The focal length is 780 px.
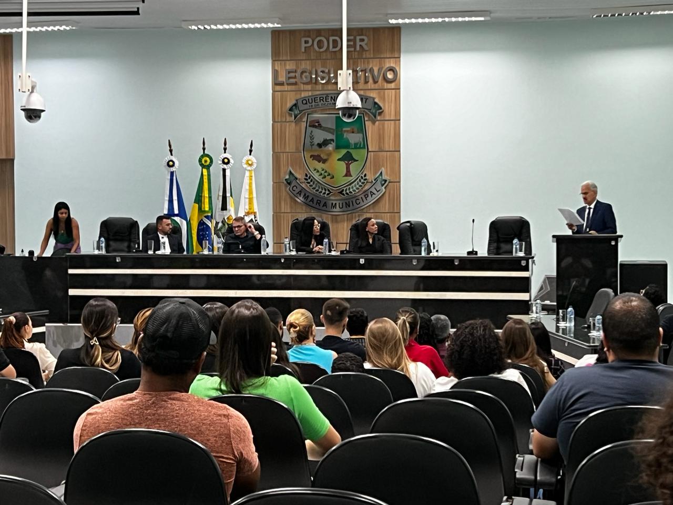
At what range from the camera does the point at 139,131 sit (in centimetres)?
1163

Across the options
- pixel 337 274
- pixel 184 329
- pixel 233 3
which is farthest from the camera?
pixel 233 3

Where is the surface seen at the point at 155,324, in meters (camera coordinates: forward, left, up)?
(1.92, 0.45, -0.18)

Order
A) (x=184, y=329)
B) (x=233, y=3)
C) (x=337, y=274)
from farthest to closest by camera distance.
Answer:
1. (x=233, y=3)
2. (x=337, y=274)
3. (x=184, y=329)

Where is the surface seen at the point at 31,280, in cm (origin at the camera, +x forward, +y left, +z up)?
(885, 347, -31)

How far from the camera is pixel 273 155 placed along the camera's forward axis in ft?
37.6

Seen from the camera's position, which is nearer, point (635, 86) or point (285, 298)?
point (285, 298)

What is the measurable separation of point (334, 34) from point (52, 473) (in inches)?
376

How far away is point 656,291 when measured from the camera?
5973 millimetres

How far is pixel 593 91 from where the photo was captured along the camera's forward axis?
35.5ft

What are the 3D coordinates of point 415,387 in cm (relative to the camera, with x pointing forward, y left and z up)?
(358, -36, -62)

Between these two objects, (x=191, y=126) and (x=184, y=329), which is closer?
(x=184, y=329)

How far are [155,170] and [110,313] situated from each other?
8.15m

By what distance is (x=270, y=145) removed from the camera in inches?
452

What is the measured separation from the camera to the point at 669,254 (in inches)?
424

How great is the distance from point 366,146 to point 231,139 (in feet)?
6.59

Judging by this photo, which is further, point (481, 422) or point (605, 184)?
point (605, 184)

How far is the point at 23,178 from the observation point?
1191 centimetres

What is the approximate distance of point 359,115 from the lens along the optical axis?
11.4m

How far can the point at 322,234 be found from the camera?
368 inches

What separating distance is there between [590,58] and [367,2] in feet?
10.7

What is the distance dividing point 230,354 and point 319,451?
456mm

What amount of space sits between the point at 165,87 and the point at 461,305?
19.6 feet
